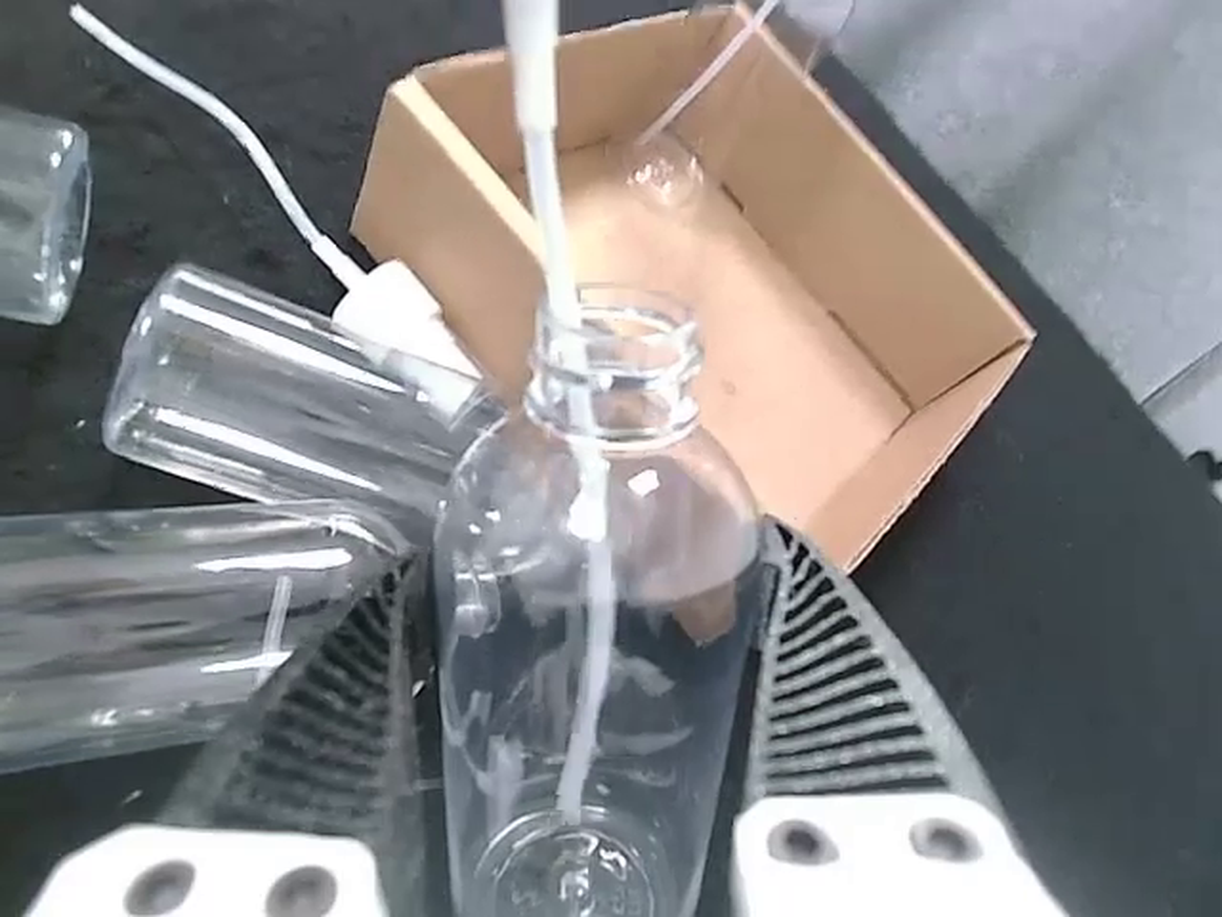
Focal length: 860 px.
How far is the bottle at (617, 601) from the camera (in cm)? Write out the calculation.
Actual size ≈ 4.5 cm
Opposite edges: (438, 601), (762, 601)
Size in the image = 762 - 438 = 324 px
Depth = focal length * actual size / size in the image = 860 * 4.5 / 324 = 11.9 cm
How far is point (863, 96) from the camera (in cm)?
43.8
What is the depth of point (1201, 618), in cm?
34.7
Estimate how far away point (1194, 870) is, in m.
0.28
